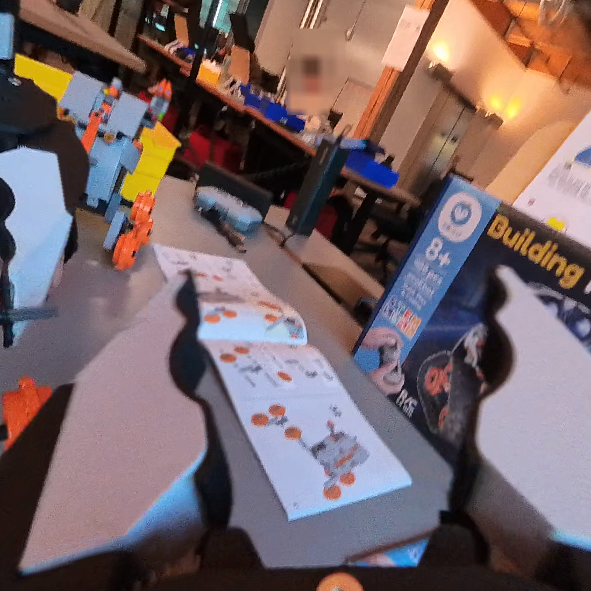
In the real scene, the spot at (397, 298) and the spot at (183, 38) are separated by 4.87 meters, point to point.
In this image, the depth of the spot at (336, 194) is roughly 3.53 meters.
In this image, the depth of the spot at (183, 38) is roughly 4.45 meters.
